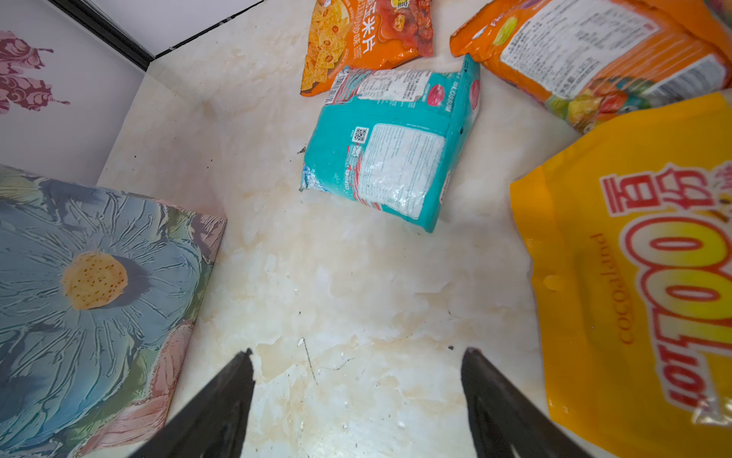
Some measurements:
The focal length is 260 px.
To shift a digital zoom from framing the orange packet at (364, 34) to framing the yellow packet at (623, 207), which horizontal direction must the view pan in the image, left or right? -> Right
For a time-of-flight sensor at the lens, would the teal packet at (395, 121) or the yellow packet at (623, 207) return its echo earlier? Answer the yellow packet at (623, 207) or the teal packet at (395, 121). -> The yellow packet
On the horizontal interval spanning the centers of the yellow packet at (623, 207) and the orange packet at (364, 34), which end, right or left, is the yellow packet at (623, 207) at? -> Right
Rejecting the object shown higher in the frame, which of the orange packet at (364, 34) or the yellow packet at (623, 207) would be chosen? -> The yellow packet
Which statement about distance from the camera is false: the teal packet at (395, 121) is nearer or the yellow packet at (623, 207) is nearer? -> The teal packet is nearer
